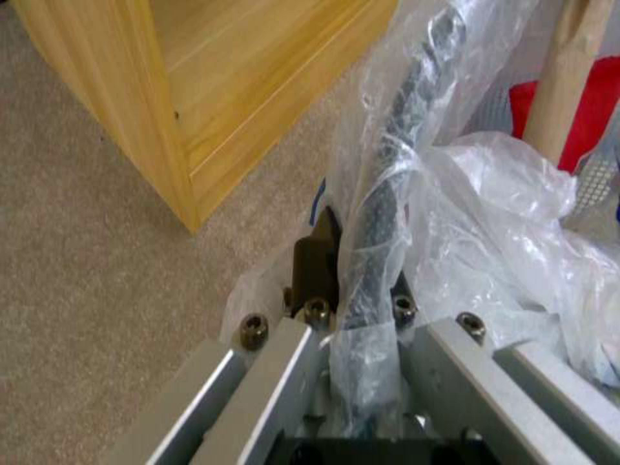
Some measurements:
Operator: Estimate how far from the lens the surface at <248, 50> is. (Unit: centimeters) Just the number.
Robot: 46.4
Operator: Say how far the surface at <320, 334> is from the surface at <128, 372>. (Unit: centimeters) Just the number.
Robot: 35.5
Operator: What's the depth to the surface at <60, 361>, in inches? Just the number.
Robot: 14.2
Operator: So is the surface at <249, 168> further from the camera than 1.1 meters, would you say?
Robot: No.
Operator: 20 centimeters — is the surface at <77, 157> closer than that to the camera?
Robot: No.
